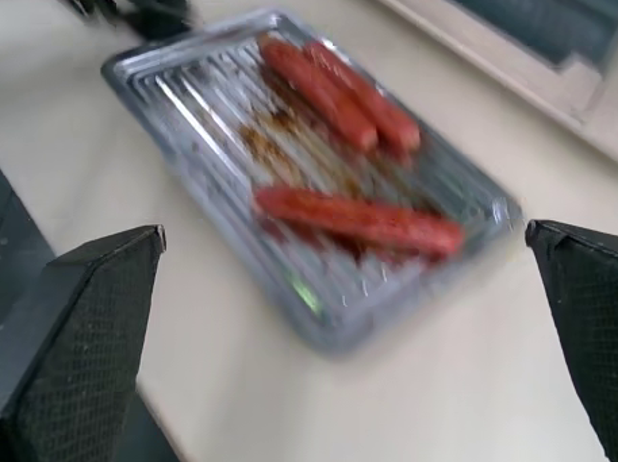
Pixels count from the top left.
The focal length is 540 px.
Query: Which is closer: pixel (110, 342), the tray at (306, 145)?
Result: pixel (110, 342)
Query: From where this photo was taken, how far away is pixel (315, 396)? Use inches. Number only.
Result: 9.2
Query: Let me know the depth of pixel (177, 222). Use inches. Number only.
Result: 11.0
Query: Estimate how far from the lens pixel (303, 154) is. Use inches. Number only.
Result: 11.7
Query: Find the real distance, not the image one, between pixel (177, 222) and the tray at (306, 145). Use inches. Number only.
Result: 3.3
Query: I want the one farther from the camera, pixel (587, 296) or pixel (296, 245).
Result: pixel (296, 245)
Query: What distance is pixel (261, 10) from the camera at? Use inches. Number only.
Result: 14.8
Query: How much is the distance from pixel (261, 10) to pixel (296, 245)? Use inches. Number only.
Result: 8.1
